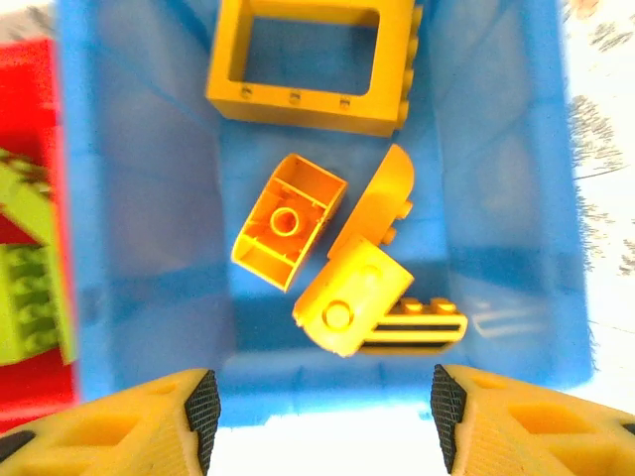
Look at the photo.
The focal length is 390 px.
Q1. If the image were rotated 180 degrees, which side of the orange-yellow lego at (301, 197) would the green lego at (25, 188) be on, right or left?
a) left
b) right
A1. b

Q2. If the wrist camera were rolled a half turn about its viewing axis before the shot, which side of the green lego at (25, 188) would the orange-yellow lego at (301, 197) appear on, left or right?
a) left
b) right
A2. a

